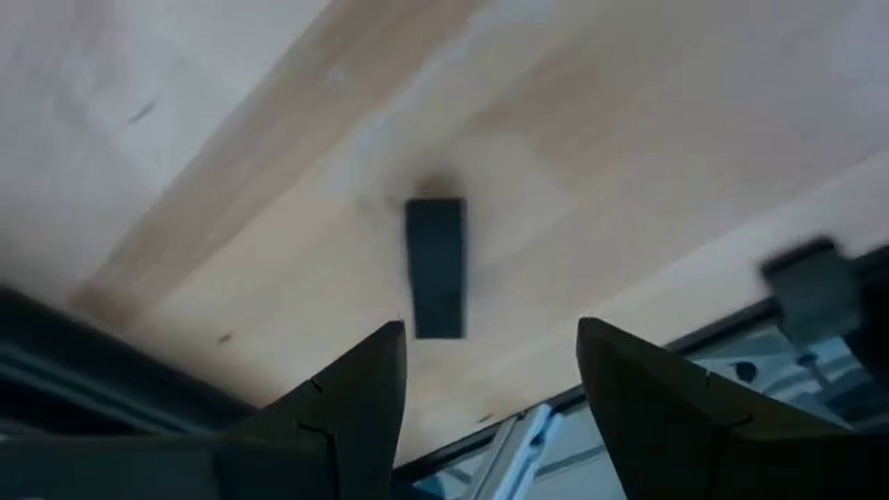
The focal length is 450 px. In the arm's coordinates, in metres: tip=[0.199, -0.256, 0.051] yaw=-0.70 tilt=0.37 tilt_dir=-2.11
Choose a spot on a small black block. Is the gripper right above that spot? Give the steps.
Small black block: pixel (436, 267)
Where the gripper would land: (465, 188)
Offset right in the image ~ -0.011 m
Offset up in the image ~ -0.022 m
Image right, in the arm's axes = (cos(yaw), sin(yaw)) = (cos(-0.70), sin(-0.70)) = (0.765, -0.644)
Image up, in the arm's axes = (-sin(yaw), cos(yaw)) = (0.644, 0.765)
Move = offset right * image right + offset up * image up = -0.011 * (0.765, -0.644) + (-0.022) * (0.644, 0.765) = (-0.023, -0.010) m
New position = tip + move = (0.199, -0.256) + (-0.023, -0.010) = (0.176, -0.266) m
Length of the move = sqrt((-0.023)**2 + (-0.010)**2) = 0.025 m
Lined up (within 0.02 m)? 0.025 >= 0.02, so no
